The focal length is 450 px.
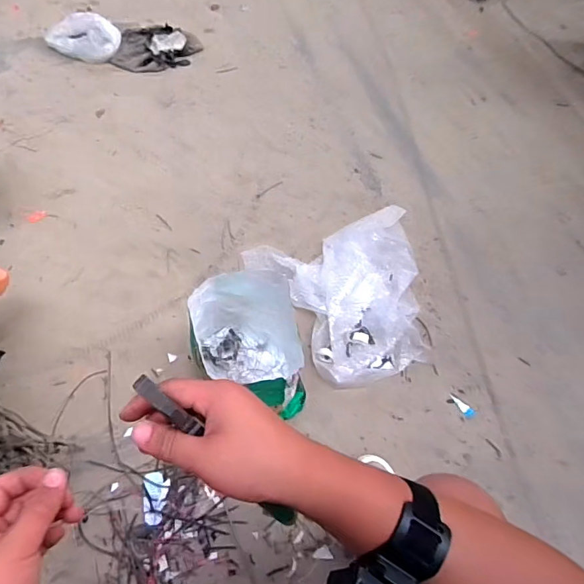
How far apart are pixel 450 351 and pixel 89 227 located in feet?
3.198

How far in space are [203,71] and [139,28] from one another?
0.396m

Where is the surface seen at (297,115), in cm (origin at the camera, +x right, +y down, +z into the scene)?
(1.2, -60.1, 155.2)

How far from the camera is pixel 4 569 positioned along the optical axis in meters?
0.265

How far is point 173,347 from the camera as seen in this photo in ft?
3.341

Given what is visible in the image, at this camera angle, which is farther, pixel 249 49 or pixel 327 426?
pixel 249 49

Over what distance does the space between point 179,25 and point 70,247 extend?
1.157 meters

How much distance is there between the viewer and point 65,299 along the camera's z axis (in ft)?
3.447

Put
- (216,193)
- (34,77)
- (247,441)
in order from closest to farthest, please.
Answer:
(247,441), (216,193), (34,77)

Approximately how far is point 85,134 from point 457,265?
1.193 meters

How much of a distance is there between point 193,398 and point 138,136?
1299 millimetres

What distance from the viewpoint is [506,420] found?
999mm

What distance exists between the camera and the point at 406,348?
1055mm

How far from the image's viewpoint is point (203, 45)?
67.73 inches

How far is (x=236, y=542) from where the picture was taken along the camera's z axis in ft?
2.688

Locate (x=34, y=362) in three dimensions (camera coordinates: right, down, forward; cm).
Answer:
(-57.9, 15.8, 96.4)

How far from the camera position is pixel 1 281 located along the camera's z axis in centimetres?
84.8

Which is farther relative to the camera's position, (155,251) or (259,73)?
(259,73)

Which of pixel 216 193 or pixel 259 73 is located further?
pixel 259 73

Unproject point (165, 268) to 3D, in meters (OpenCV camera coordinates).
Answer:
(-0.330, -0.061, 1.139)

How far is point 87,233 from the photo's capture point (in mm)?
1181

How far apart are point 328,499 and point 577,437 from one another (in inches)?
35.78

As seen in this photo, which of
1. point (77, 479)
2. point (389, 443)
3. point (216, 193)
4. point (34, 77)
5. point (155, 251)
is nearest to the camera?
point (77, 479)
